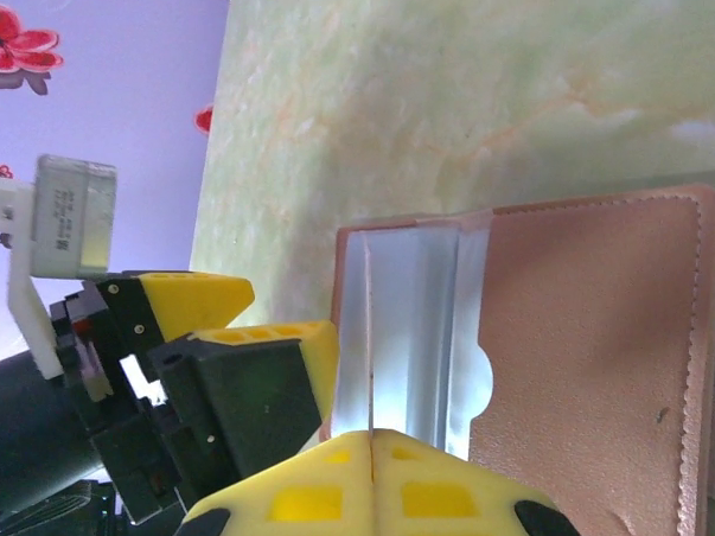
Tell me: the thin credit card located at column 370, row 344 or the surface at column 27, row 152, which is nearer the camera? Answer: the thin credit card located at column 370, row 344
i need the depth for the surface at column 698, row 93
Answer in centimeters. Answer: approx. 10 cm
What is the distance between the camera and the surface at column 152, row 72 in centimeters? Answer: approx. 58 cm
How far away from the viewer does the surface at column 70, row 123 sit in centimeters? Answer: approx. 55 cm
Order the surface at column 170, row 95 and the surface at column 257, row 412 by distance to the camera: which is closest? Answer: the surface at column 257, row 412
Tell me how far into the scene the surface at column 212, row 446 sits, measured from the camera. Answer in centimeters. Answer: approx. 15 cm
